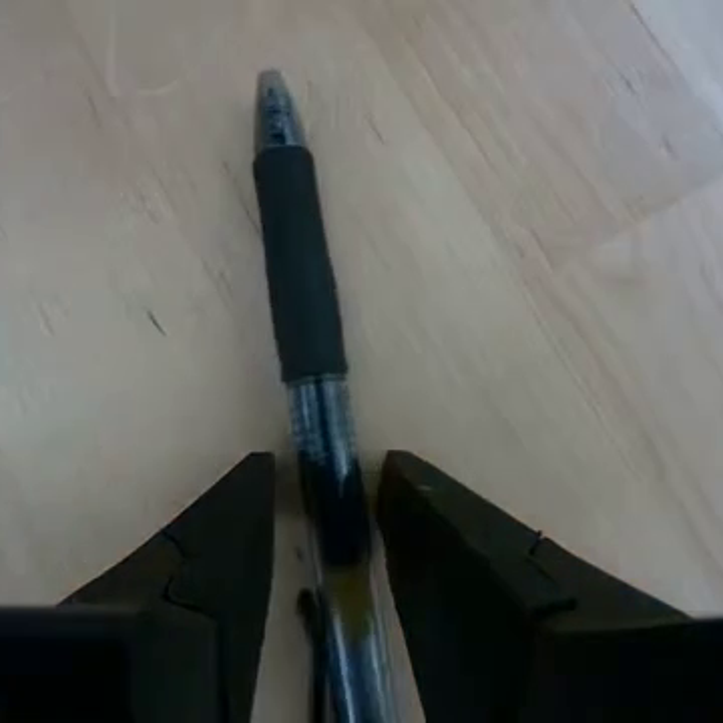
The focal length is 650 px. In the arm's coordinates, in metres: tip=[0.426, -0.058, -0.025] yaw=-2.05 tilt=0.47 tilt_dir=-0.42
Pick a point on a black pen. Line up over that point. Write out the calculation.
Black pen: at (302, 282)
Where the gripper would land: (331, 481)
Gap right in the image: about -0.004 m
Gap up in the image: about 0.028 m
Image right, in the arm's axes = (cos(yaw), sin(yaw)) = (cos(-2.05), sin(-2.05)) = (-0.461, -0.887)
Image up, in the arm's axes = (-sin(yaw), cos(yaw)) = (0.887, -0.461)
Move = gap right * image right + gap up * image up = -0.004 * (-0.461, -0.887) + 0.028 * (0.887, -0.461) = (0.027, -0.009) m
New position = tip + move = (0.426, -0.058) + (0.027, -0.009) = (0.453, -0.067) m
Length of the move = sqrt(0.027^2 + (-0.009)^2) = 0.028 m
Lined up to begin with (within 0.02 m)? 0.028 >= 0.02, so no
